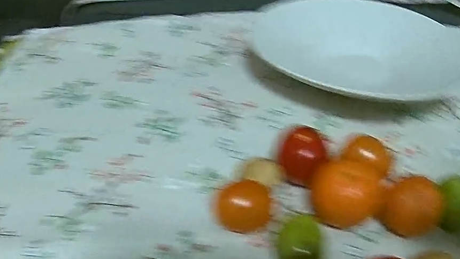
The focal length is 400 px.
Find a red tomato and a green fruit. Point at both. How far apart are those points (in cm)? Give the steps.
Red tomato: pixel (301, 155), depth ≈ 23.8 cm
Green fruit: pixel (299, 240), depth ≈ 20.5 cm
Gap in the image plane ≈ 4.6 cm
Depth gap = 23.8 - 20.5 = 3.3 cm
Total distance = sqrt(gap in the image plane^2 + depth gap^2) = sqrt(4.6^2 + 3.3^2) = 5.7 cm
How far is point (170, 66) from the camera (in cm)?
35.3
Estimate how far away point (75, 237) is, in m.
0.214
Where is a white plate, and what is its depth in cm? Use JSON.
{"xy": [364, 49], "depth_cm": 38.7}
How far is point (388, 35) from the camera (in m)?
0.389
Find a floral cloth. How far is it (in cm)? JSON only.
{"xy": [106, 136], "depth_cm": 28.0}
